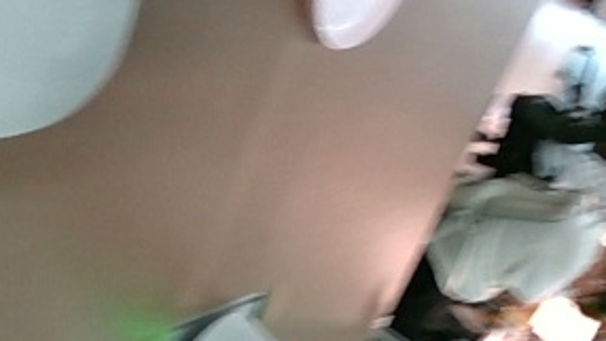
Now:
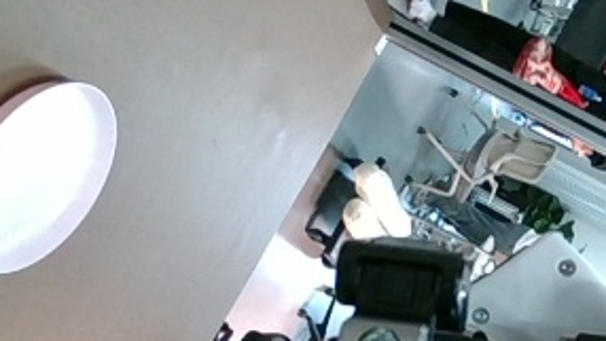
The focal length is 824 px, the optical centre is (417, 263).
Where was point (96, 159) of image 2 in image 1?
out of view
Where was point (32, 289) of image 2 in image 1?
[362, 59]
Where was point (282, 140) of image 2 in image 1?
out of view
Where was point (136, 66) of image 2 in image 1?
out of view
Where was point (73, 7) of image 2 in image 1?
out of view
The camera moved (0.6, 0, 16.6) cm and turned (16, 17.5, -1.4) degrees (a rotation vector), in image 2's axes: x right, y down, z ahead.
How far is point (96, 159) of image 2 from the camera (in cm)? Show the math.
In image 1: out of view, so can't triangulate
Depth by eye ≈ 76.5 cm
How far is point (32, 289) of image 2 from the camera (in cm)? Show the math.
In image 1: (362, 59)
Lens distortion: small
Without the rotation = (362, 59) rotated by (-16, -17.5, 1.4) degrees = (102, 285)
Disparity in x = 102 - 32 = 70 px
Pixels from centre = 102 - 417 = -315 px
Depth = (focal length * move right - pixels from centre * move ahead) / disparity = (824 * 0.6 - (-315) * 16.6) / 70 = (494.4 - (-5229)) / 70 = 5723.4 / 70 = 81.8 cm
